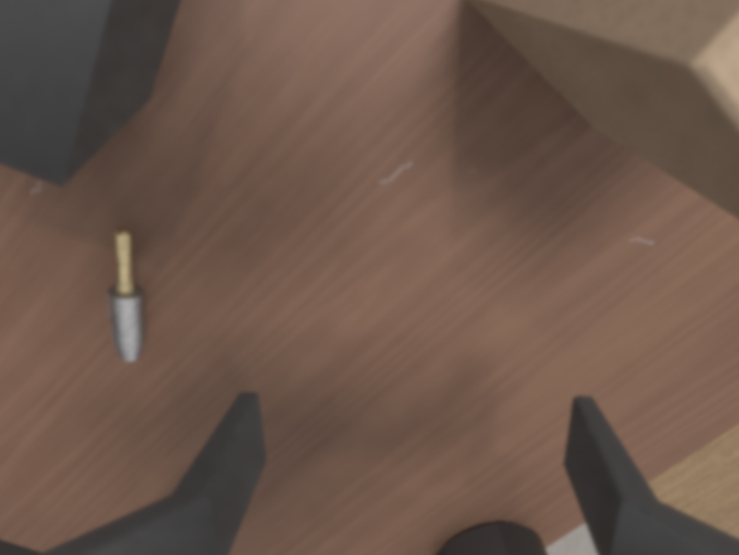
whats closer to the camera the plug seen at 126,301 or the surface at 26,456
A) the plug seen at 126,301 B) the surface at 26,456
A)
what is distance of the surface at 494,124 to the camera
A) 65.5 cm B) 13.9 cm C) 30.1 cm
B)
So how far away from us is the surface at 152,421 in this picture?
A) 17.8 cm B) 35.6 cm C) 71.2 cm D) 8.9 cm
A)
Is the surface at 495,449 nearer than 26 cm to the camera or not?
A) Yes B) No
A)
How distant is the plug seen at 126,301 from the surface at 98,397?
A) 4.5 cm B) 10.1 cm C) 15.3 cm D) 6.7 cm
A)
